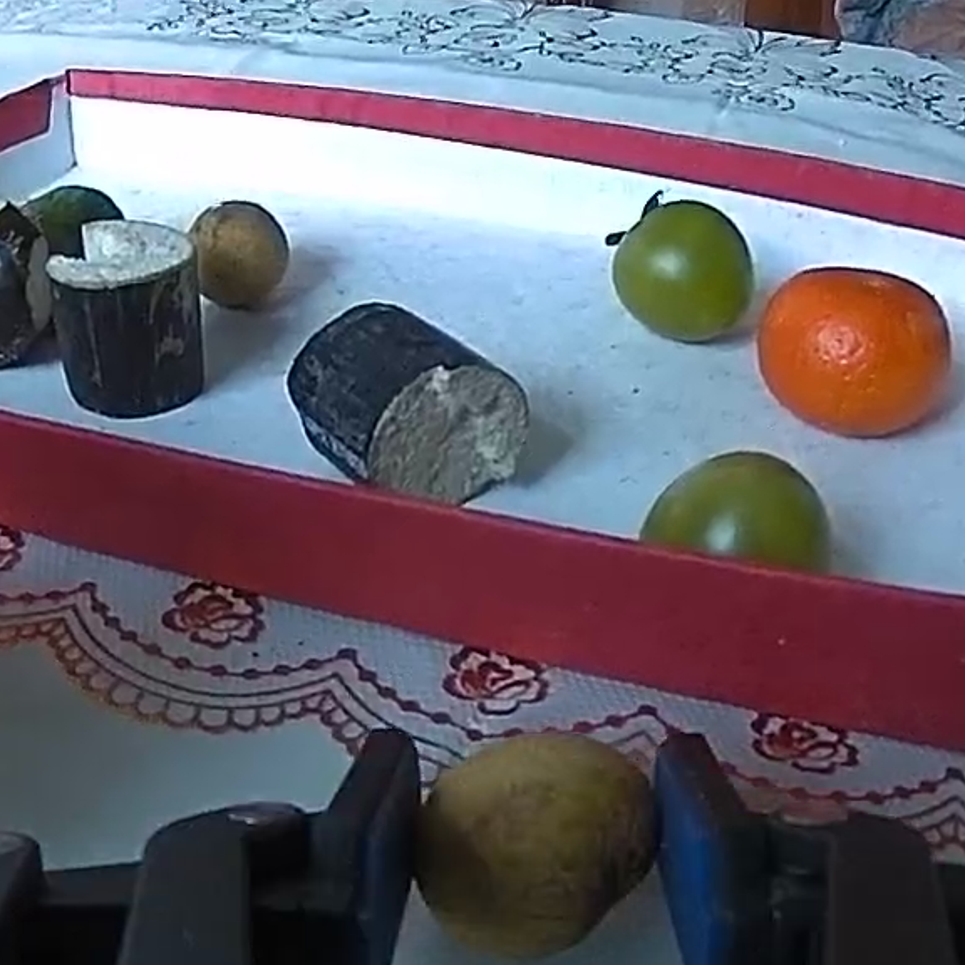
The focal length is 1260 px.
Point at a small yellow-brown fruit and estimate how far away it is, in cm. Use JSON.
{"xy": [536, 836], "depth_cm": 12.3}
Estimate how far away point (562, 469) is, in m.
0.261
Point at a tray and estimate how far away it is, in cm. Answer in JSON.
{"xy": [407, 552], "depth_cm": 20.2}
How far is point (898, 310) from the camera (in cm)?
26.3
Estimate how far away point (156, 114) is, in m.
0.383
